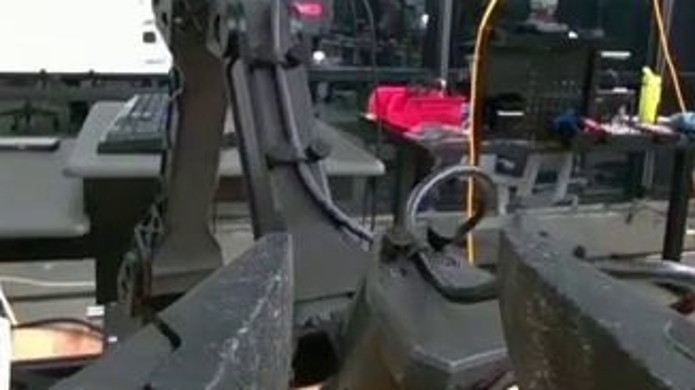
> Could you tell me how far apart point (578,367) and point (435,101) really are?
8.8 ft
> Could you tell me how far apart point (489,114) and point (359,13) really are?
4.7 ft
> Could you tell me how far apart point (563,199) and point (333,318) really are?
11.3 ft
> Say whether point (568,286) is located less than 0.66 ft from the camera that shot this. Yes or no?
yes
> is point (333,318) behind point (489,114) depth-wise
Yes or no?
no
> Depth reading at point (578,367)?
0.3 ft
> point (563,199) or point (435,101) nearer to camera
point (435,101)
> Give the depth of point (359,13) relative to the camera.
11.7 ft
